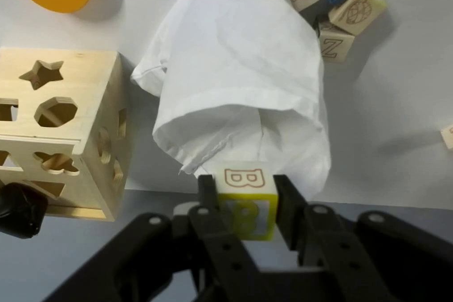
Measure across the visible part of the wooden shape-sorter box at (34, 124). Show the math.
True size ≈ 15.1 cm
Opposite edges: (29, 184), (42, 49)
Size in the image = sqrt((42 - 29)^2 + (184 - 49)^2) = 136 px
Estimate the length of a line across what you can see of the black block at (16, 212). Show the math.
True size ≈ 5.6 cm
Opposite edges: (9, 234), (27, 184)
Size in the image = sqrt((27 - 9)^2 + (234 - 184)^2) = 53 px
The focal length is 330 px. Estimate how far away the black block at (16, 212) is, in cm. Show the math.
Depth = focal length * true size / size in the image = 330 * 5.6 / 53 = 34.9 cm
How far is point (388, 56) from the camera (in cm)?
32.8
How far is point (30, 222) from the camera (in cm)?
34.8
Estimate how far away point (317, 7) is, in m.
0.285
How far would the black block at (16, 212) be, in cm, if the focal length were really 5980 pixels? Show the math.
Depth = focal length * true size / size in the image = 5980 * 5.6 / 53 = 631.8 cm
